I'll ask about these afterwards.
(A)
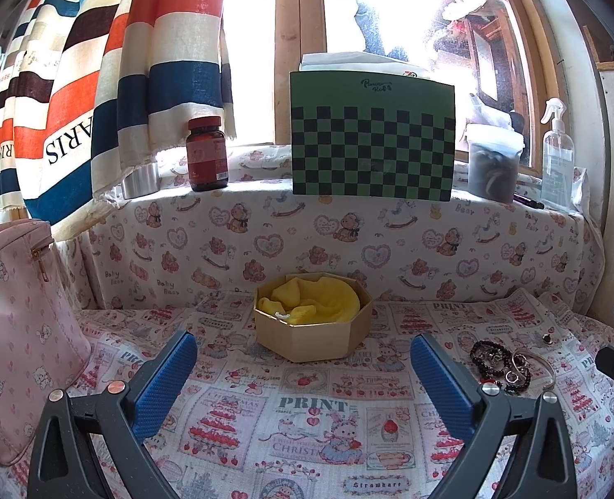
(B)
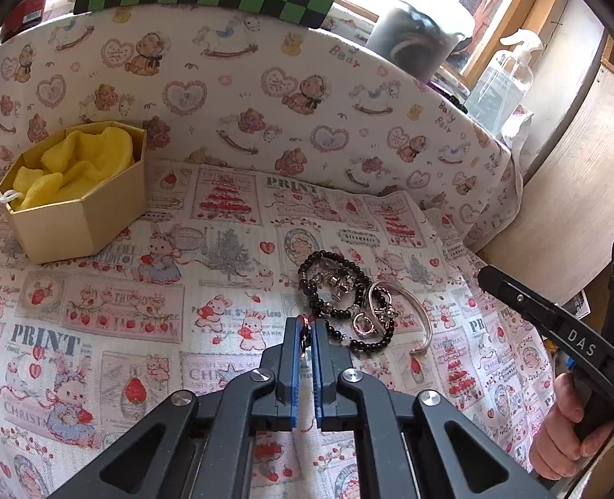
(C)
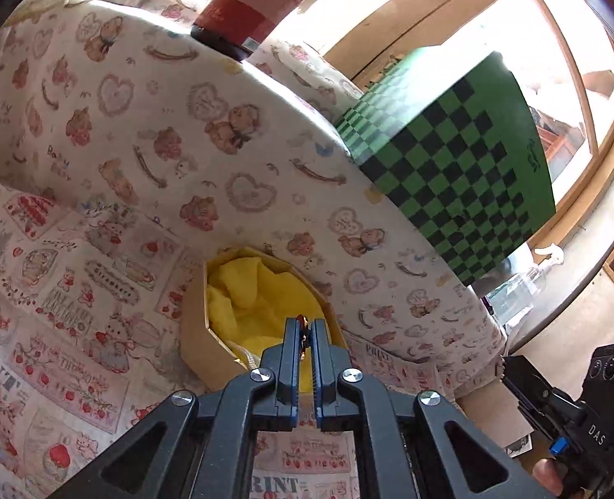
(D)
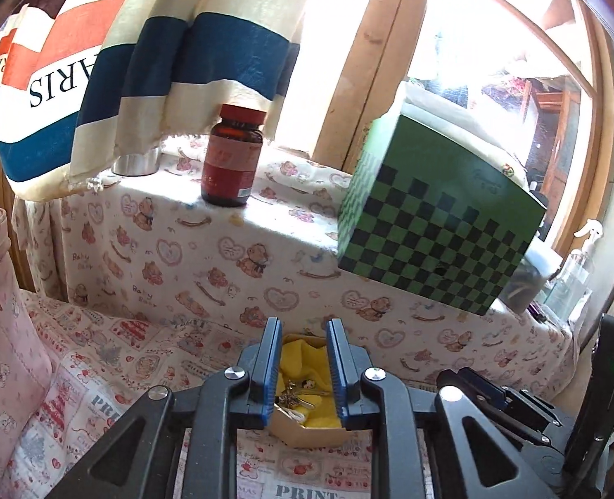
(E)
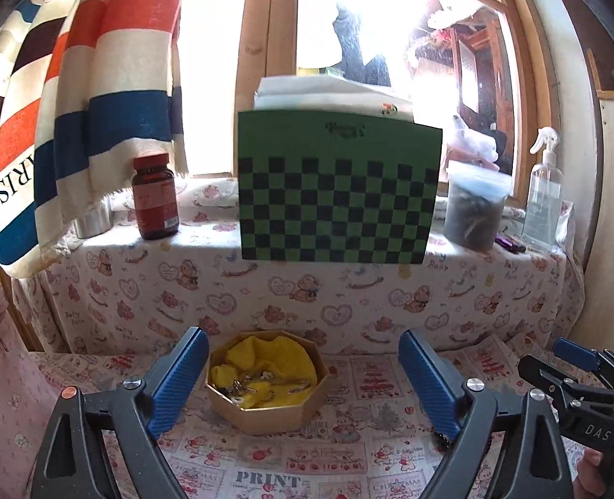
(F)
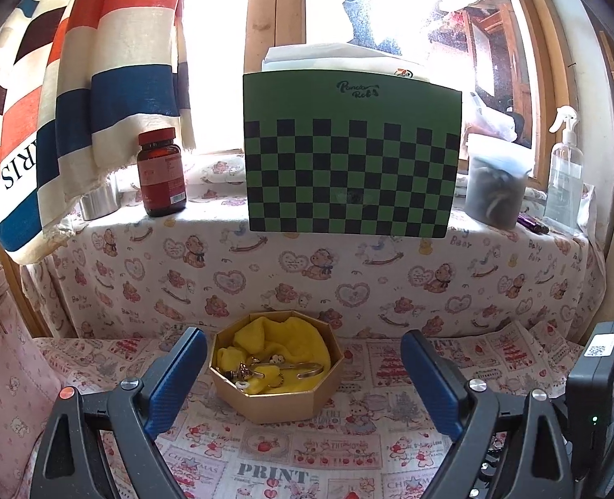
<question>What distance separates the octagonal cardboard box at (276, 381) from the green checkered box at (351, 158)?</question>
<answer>Straight line: 19.0cm.</answer>
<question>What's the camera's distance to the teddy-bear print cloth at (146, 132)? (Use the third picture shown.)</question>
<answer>The camera is 13.9cm from the teddy-bear print cloth at (146, 132).</answer>
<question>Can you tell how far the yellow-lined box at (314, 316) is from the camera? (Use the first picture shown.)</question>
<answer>The yellow-lined box at (314, 316) sits about 23.9cm away.</answer>
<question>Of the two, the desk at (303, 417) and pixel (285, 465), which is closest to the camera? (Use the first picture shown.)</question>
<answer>Closer: pixel (285, 465)</answer>
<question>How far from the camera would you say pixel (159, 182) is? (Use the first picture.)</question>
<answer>Estimated at 38.0cm.</answer>
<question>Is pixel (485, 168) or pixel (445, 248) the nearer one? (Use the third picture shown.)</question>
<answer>Looks like pixel (485, 168).</answer>
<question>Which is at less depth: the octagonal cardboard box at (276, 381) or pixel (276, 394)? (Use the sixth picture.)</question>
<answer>It's pixel (276, 394).</answer>
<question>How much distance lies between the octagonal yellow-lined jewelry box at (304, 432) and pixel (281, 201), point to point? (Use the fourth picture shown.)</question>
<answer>Just about 25.3cm.</answer>
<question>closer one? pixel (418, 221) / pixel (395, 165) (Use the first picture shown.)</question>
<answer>Pixel (395, 165) is nearer.</answer>
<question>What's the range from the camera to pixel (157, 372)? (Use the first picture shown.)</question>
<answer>The camera is 6.8cm from pixel (157, 372).</answer>
